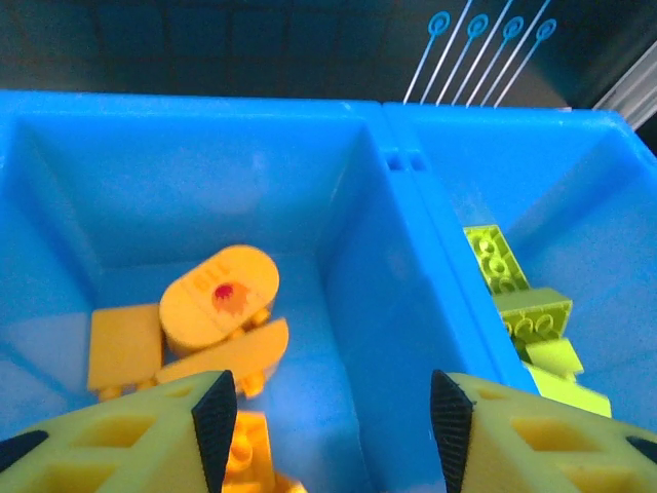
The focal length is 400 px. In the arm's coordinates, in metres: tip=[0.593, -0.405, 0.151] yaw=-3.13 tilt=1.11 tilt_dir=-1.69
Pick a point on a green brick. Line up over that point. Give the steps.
Green brick: pixel (503, 274)
Going straight down, the gripper lands at: (275, 455)
Error right in the picture: about 0.148 m
Error up in the picture: about 0.120 m
Picture right, in the arm's axes = (cos(yaw), sin(yaw)) = (cos(-3.13), sin(-3.13)) = (-1.000, -0.012)
Picture up, in the arm's axes = (-sin(yaw), cos(yaw)) = (0.012, -1.000)
Move = error right * picture right + error up * picture up = 0.148 * (-1.000, -0.012) + 0.120 * (0.012, -1.000) = (-0.147, -0.122) m
New position = tip + move = (0.593, -0.405) + (-0.147, -0.122) = (0.446, -0.527) m
Length of the move = sqrt((-0.147)^2 + (-0.122)^2) = 0.191 m
Lined up before the move (within 0.02 m)? 0.191 >= 0.02, so no
